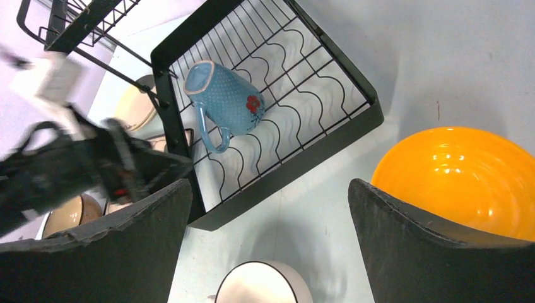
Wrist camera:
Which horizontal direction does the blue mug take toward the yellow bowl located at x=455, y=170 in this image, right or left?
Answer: right
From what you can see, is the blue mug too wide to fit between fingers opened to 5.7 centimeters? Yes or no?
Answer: yes
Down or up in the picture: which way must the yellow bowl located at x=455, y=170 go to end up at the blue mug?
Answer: up
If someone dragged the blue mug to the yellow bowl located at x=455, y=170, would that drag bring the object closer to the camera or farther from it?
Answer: closer
